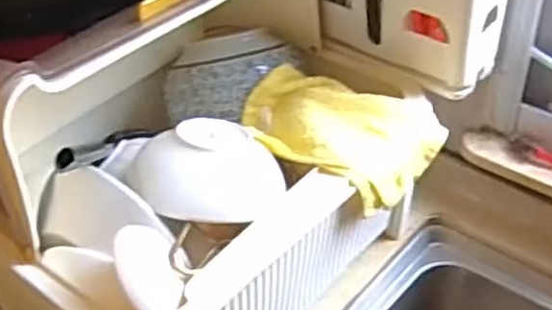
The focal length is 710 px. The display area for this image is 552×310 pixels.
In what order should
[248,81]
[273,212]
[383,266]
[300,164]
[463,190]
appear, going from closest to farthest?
[273,212], [300,164], [248,81], [383,266], [463,190]

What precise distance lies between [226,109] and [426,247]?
0.304m

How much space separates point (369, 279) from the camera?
800 mm

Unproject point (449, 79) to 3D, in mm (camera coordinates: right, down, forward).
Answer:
(181, -79, 732)

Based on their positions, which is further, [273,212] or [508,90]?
[508,90]

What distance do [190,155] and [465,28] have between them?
292mm

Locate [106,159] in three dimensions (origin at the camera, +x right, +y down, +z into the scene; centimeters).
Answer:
(-17.0, 0.5, 71.2)

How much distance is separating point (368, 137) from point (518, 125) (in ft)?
0.762

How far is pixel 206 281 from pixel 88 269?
3.95 inches

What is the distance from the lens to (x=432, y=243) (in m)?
0.854

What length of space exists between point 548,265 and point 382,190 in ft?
0.967

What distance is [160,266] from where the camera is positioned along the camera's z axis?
55.1 centimetres

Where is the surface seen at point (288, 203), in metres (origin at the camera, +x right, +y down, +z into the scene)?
(0.011, 0.043, 0.623)

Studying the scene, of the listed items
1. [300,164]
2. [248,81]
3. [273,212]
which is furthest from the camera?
[248,81]

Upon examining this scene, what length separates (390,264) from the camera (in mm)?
821

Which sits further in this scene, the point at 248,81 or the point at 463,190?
the point at 463,190

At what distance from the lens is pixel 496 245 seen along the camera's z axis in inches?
34.39

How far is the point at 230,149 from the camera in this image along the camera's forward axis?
0.633 m

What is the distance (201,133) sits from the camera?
0.638 m

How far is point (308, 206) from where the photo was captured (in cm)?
62.6

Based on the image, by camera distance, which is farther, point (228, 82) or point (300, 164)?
point (228, 82)

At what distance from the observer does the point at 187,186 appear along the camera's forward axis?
23.78 inches

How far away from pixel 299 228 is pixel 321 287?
156mm
